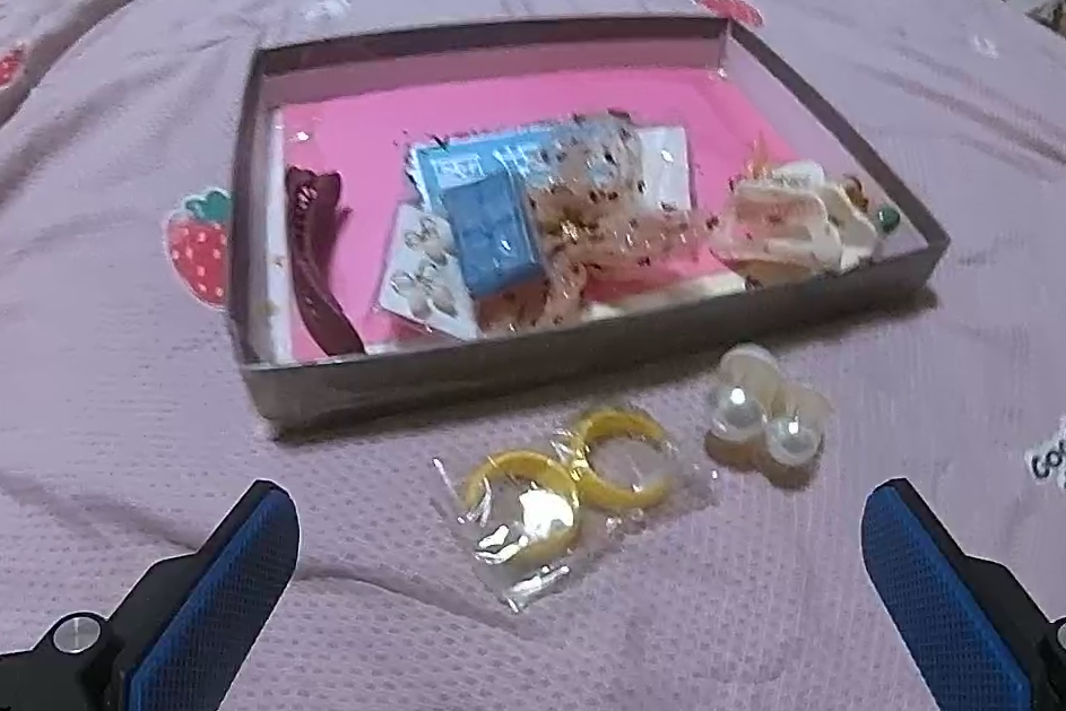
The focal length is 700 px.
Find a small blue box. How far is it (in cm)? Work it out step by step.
Location: (492, 230)
Edge pixels: (455, 245), (531, 221)
Size in pixels = sqrt((531 - 455)^2 + (245 - 221)^2) = 80 px
True size: about 2.9 cm
Depth = focal length * true size / size in pixels = 700 * 2.9 / 80 = 25.4 cm
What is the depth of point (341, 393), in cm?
22.0
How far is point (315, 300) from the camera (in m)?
0.244
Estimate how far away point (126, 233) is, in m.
0.275
